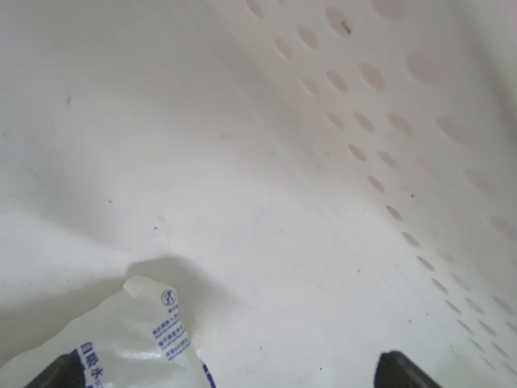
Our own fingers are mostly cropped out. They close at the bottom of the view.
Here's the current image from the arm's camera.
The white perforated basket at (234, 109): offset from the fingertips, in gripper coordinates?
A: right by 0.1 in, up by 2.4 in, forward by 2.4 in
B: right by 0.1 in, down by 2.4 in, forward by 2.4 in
A
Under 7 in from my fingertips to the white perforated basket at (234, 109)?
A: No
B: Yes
B
